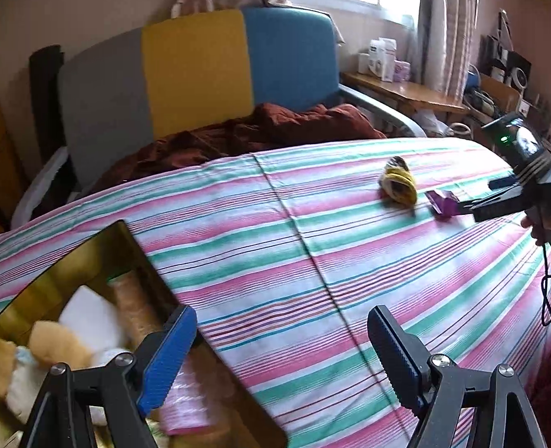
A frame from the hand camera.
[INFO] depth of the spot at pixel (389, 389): 163 mm
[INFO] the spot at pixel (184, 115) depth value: 809 mm
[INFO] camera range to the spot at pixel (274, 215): 329 mm
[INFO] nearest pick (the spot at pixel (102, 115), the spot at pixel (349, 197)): the spot at pixel (349, 197)
